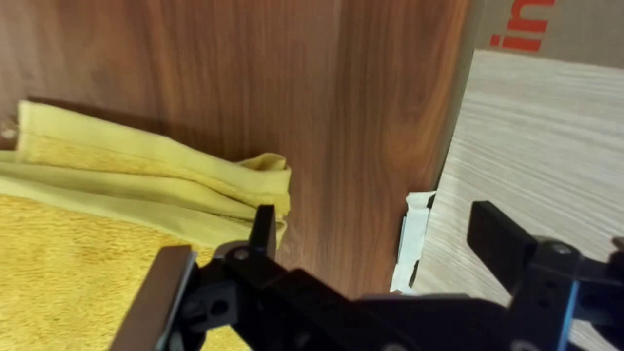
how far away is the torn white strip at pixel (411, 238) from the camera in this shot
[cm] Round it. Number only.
31
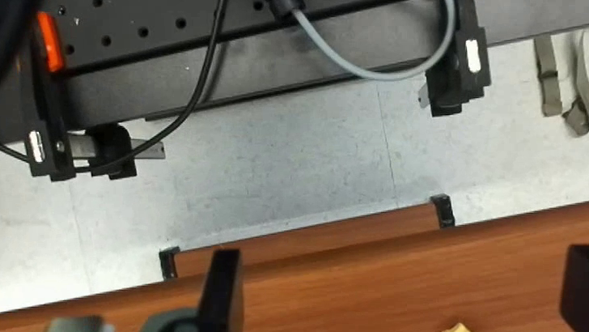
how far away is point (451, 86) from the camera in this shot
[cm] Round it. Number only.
34
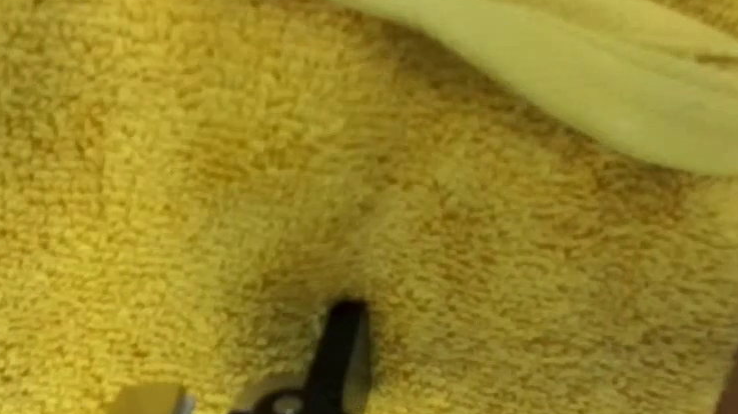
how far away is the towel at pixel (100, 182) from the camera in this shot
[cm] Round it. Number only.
15
